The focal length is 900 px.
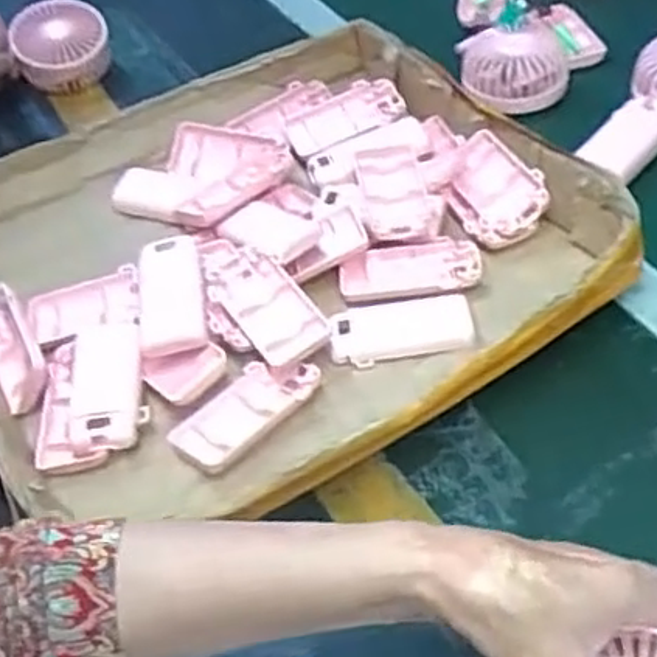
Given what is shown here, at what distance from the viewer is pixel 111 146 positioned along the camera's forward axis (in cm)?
73.5

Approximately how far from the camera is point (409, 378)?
0.56m

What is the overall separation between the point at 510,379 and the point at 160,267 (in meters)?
0.25

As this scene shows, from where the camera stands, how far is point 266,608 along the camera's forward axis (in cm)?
37.1

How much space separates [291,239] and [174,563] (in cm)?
30.1

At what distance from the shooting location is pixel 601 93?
2.658 ft

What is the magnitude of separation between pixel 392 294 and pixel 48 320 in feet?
0.78

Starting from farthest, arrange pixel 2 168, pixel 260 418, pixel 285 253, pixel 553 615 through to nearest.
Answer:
pixel 2 168 > pixel 285 253 > pixel 260 418 > pixel 553 615

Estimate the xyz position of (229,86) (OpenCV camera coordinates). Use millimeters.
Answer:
(-86, -209, 783)

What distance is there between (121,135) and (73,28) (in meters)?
0.20

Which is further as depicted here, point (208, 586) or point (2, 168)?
point (2, 168)

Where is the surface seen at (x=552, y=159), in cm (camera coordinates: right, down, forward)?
(15.5, -11.7, 62.2)

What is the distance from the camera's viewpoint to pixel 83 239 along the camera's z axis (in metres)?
0.73

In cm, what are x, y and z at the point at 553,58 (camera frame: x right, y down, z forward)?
(19.5, -23.3, 78.1)

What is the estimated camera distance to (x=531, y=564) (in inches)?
14.26

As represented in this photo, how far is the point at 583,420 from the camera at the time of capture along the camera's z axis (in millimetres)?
537

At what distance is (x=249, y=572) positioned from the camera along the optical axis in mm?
366

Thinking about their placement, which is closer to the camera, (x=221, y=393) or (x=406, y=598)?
(x=406, y=598)

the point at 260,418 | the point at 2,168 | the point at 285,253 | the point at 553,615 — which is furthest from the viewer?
the point at 2,168

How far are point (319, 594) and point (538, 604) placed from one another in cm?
8.8

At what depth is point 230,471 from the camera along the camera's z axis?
1.683ft

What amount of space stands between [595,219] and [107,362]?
13.35 inches
